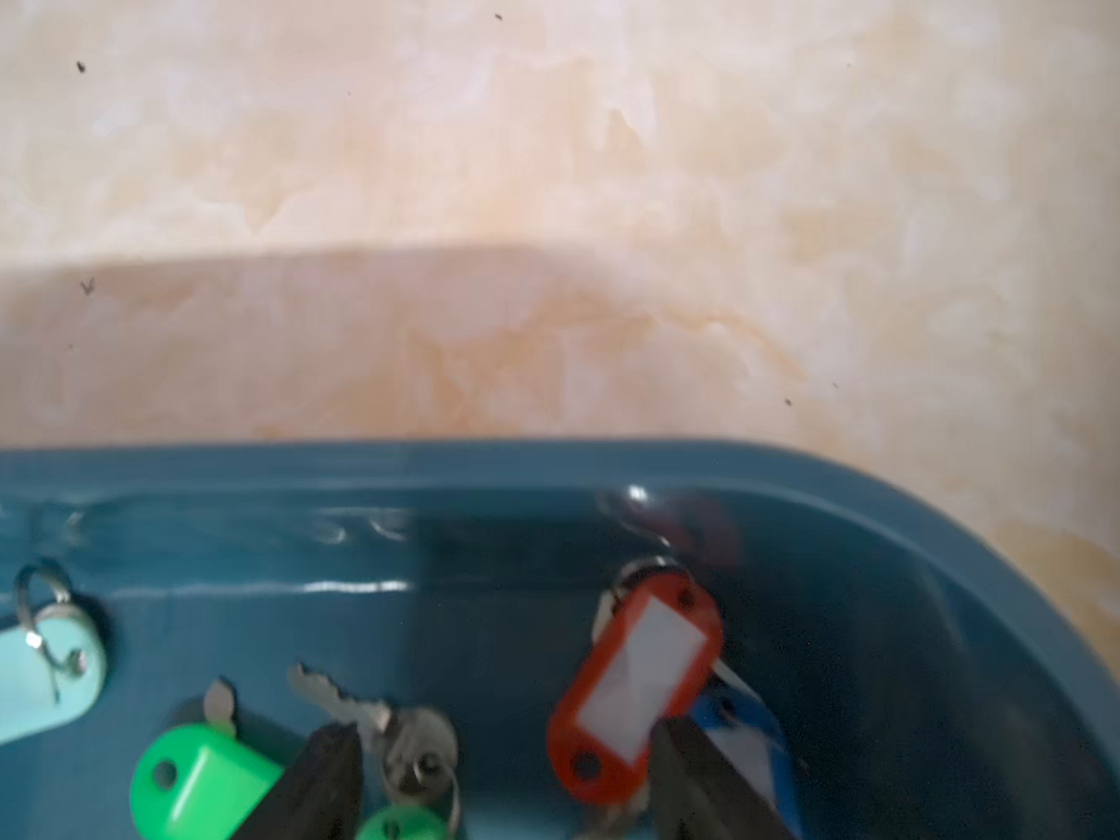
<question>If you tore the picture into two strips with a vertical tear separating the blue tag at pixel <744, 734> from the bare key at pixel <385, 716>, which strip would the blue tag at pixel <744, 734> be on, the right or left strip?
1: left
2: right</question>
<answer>2</answer>
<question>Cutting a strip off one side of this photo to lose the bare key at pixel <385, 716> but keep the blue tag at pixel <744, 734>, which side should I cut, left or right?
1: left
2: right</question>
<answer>1</answer>
